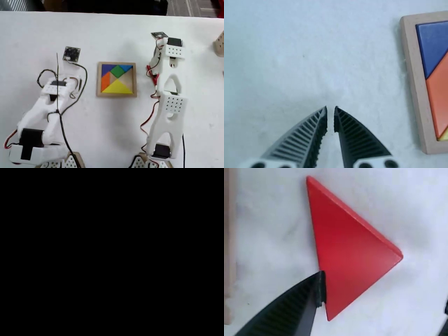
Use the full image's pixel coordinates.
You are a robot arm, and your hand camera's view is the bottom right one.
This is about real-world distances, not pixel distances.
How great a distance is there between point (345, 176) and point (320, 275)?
0.06 m

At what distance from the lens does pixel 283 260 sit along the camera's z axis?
0.447 feet

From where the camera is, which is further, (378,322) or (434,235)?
(378,322)

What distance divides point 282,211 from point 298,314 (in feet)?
0.19

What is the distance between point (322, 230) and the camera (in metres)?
0.12

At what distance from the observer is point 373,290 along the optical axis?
0.14 m

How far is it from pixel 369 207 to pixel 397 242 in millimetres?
27

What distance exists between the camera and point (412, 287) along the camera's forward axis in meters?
0.14

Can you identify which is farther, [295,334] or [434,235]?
[434,235]

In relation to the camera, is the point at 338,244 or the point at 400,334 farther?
the point at 400,334

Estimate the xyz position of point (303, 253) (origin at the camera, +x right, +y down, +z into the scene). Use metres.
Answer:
(-0.020, 0.001, 0.133)

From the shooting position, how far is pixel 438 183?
0.11 meters

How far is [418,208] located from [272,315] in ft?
0.29

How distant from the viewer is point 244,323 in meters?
0.17

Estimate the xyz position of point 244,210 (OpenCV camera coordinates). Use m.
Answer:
(-0.051, -0.023, 0.123)

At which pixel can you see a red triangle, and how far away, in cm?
(345, 249), 12.1 cm

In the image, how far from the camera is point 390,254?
119 mm

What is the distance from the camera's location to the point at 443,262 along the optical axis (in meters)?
0.13
